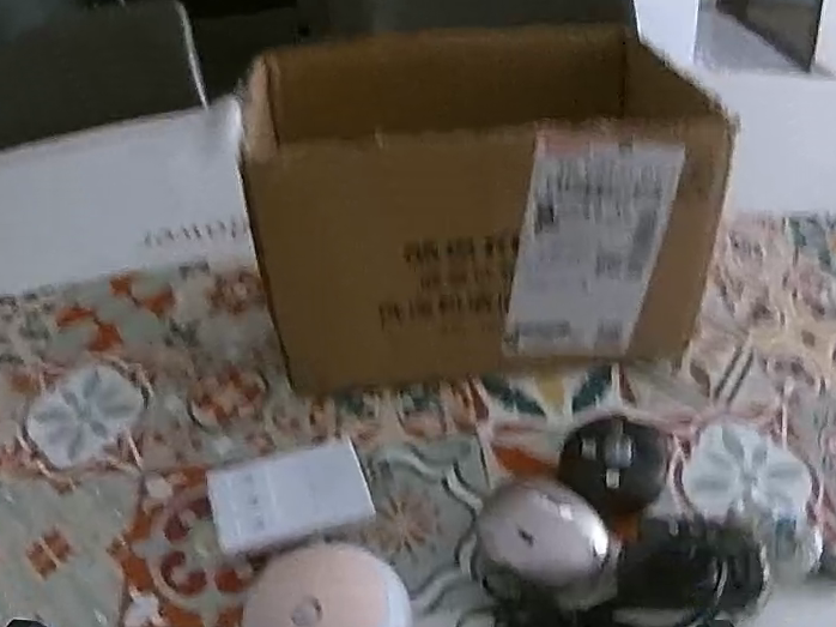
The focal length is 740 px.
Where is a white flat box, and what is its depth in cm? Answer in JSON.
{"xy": [291, 498], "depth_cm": 35.0}
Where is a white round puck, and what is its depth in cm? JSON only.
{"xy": [327, 620], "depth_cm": 28.7}
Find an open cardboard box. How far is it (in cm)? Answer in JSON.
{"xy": [486, 204], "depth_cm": 32.3}
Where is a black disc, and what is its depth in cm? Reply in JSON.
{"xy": [612, 453], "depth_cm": 33.7}
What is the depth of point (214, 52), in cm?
287.3
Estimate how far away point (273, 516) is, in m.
0.344
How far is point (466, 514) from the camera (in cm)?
35.5
